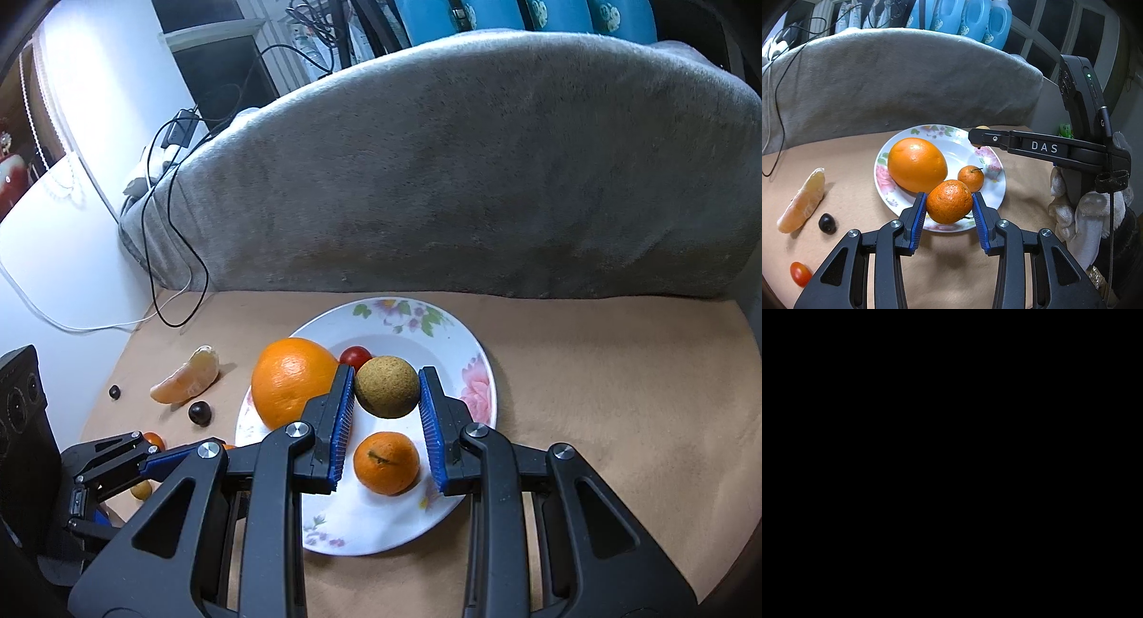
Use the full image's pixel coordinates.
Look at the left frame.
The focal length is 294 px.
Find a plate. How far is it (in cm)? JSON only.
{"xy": [404, 323], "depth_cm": 20.7}
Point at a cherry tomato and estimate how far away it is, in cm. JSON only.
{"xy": [355, 355], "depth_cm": 20.1}
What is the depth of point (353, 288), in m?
0.284
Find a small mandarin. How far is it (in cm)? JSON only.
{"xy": [388, 462], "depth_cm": 13.1}
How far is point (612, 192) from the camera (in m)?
0.123
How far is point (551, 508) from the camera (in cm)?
5.1
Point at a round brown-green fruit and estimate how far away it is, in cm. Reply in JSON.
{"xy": [388, 385], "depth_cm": 10.6}
